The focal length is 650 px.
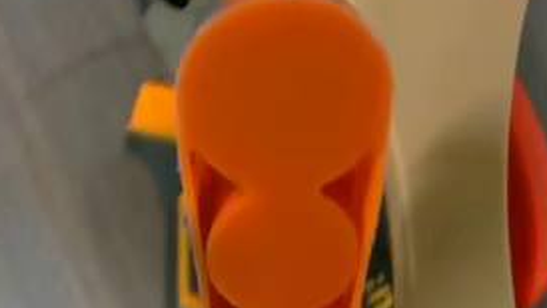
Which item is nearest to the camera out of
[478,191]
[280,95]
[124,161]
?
[280,95]

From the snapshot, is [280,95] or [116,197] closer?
[280,95]

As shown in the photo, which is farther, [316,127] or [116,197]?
[116,197]

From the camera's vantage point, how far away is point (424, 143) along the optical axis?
0.12 m

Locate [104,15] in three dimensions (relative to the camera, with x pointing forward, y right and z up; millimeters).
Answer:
(157, -40, 33)

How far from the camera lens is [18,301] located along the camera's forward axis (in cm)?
16.4

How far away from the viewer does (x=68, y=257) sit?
0.16m

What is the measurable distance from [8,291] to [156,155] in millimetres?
59

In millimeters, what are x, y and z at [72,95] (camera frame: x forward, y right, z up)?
(159, -49, 14)

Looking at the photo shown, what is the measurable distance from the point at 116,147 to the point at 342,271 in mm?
112

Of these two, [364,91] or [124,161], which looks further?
[124,161]

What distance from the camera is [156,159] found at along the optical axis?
14.3 cm

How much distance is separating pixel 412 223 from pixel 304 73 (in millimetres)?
71

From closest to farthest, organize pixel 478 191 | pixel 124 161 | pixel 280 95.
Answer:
1. pixel 280 95
2. pixel 478 191
3. pixel 124 161

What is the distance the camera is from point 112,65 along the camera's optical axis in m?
0.16

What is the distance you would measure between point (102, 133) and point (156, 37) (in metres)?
0.03

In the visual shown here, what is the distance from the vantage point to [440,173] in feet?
0.38

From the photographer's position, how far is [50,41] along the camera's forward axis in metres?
0.16

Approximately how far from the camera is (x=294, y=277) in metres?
0.06

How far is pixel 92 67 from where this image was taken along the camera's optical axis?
158 millimetres

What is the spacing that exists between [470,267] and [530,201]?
27 mm

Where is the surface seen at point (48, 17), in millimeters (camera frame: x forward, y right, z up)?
(156, -54, 32)

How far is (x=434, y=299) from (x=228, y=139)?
0.07 metres
